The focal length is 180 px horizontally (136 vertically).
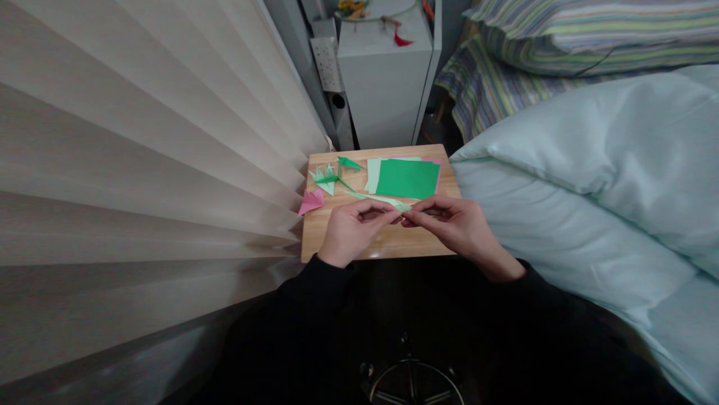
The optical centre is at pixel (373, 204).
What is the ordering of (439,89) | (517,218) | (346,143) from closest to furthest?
(517,218)
(346,143)
(439,89)

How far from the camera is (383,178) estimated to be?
48.3cm

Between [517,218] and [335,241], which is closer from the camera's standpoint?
[335,241]

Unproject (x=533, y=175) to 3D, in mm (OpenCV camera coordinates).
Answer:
(325, -78, 361)

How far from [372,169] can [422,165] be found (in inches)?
5.56

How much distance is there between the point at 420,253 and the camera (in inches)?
15.20

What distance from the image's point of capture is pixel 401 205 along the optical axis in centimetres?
25.0

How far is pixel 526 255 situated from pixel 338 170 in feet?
1.614

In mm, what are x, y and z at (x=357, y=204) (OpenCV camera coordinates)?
(-20, -1, 226)

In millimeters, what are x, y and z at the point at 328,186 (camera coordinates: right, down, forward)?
(-121, -64, 481)

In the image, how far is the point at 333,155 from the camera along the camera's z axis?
535 millimetres

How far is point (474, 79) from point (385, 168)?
22.42 inches

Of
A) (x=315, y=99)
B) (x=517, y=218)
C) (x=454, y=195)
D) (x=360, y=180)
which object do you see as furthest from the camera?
(x=315, y=99)

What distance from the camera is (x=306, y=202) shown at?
0.441 metres

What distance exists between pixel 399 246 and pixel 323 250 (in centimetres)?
22.8

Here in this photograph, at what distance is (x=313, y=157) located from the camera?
1.762ft

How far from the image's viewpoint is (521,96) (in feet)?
1.617

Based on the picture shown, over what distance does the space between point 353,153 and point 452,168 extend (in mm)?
290

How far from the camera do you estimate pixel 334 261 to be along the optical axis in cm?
20.9

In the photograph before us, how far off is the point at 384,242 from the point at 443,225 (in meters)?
0.230

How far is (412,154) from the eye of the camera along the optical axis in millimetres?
516

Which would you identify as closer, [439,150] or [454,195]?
[454,195]

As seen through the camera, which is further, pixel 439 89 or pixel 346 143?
pixel 439 89
